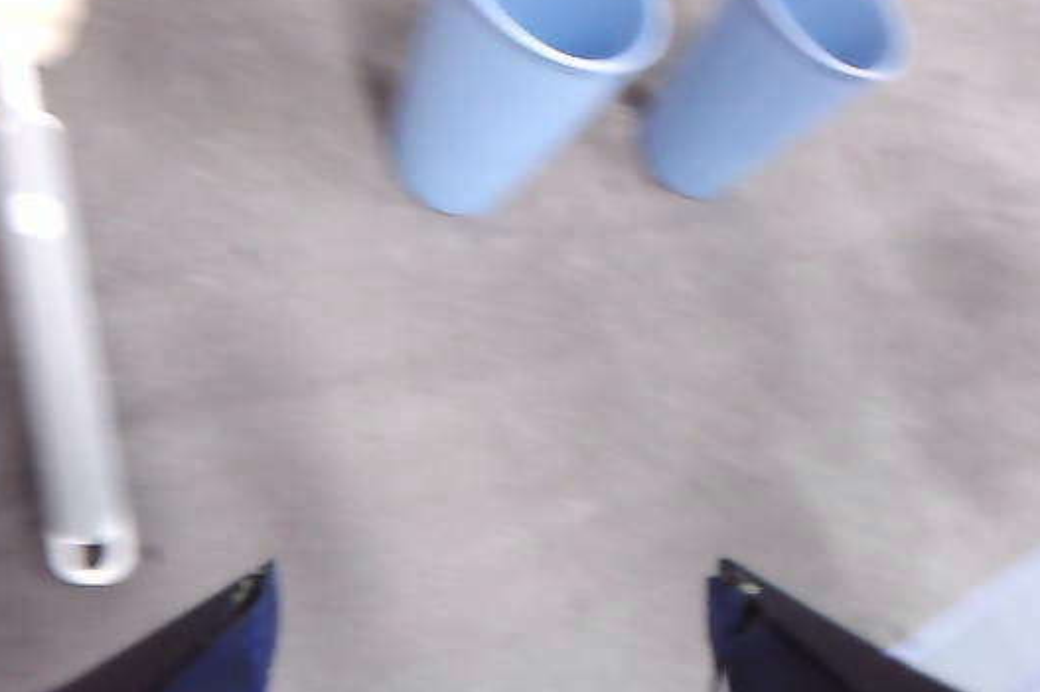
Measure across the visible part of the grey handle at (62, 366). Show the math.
Real size ≈ 16.5 cm
Opposite edges: (23, 111), (97, 584)
Size in the image = √((97 − 23)² + (584 − 111)²) = 479 px
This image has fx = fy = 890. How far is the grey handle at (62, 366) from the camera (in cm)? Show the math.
Distance = focal length × real size / size in the image = 890 × 16.5 / 479 = 30.7 cm
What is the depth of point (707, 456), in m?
0.401
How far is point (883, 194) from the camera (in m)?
0.544
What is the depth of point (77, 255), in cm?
32.0
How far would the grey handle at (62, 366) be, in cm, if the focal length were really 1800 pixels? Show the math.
Distance = focal length × real size / size in the image = 1800 × 16.5 / 479 = 62.0 cm
